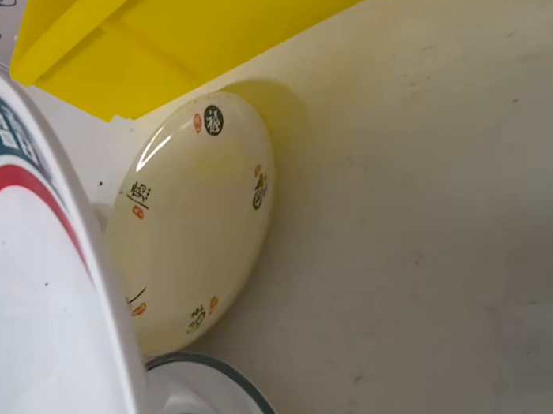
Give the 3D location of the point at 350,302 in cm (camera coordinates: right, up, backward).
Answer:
(2.9, -3.9, -23.4)

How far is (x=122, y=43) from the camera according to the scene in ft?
1.076

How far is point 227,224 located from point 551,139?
154mm

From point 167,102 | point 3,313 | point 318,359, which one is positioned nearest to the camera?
point 3,313

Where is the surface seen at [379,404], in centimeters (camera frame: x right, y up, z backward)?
(3.8, -7.2, -20.9)

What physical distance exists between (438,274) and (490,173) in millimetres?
38

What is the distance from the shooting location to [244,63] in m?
0.347

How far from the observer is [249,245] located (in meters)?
0.277

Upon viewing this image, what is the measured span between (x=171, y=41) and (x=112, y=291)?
0.886 ft

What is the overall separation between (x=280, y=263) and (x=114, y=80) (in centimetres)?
18.7

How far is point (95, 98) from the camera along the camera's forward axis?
39.2 cm

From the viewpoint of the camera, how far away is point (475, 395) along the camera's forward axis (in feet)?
0.623

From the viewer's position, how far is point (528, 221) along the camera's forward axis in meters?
0.202

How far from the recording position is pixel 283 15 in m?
0.304

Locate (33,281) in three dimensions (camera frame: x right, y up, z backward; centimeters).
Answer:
(-6.6, -1.9, -13.5)

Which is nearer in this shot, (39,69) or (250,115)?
(250,115)

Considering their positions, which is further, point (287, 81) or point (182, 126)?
point (182, 126)

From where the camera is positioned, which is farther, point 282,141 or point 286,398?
point 282,141

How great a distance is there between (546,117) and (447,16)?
6.7 centimetres

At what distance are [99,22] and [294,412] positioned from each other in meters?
0.222

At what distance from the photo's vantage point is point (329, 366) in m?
0.229

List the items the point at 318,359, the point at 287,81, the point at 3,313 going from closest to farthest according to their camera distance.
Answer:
the point at 3,313, the point at 318,359, the point at 287,81

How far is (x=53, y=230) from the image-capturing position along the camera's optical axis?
119 millimetres
